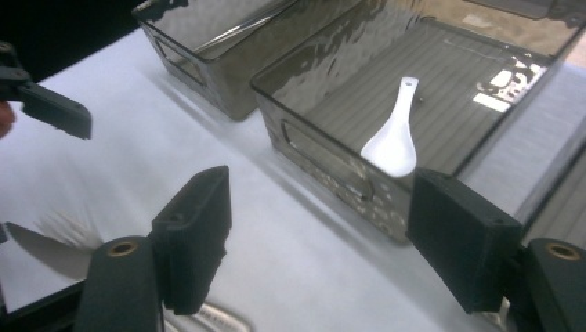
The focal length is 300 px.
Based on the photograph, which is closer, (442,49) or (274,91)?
(274,91)

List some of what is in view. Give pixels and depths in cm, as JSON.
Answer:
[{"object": "white spoon", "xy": [393, 143], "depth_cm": 24.7}]

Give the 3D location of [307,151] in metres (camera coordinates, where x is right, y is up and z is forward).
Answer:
(0.012, 0.012, 0.230)

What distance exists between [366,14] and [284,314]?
0.868 ft

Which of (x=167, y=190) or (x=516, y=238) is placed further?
(x=167, y=190)

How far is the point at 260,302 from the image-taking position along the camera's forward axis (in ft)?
0.682

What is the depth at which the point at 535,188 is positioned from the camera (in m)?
0.223

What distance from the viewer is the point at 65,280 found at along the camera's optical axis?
0.238 m

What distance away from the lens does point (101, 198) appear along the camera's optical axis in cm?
27.9

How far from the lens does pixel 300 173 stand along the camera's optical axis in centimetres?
26.1

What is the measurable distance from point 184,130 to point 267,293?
18.8 centimetres

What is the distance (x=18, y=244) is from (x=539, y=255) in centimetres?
36.0

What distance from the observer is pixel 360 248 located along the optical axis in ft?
0.718

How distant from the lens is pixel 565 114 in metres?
0.255

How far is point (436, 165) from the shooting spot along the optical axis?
0.245m

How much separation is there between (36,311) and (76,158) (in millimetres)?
313

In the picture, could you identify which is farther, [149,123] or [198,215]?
[149,123]

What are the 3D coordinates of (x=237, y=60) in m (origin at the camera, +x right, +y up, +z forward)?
(-0.047, 0.092, 0.259)
